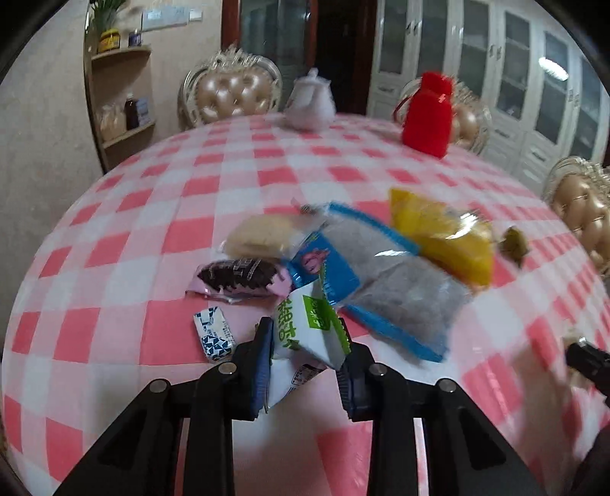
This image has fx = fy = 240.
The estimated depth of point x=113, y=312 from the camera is 6.3 inches.
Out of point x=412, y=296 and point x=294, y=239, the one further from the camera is point x=294, y=239.
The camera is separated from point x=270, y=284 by 6.7 inches.
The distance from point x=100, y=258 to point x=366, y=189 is 14.8 inches.
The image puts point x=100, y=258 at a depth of 8.1 inches.
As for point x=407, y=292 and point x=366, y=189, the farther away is point x=366, y=189.
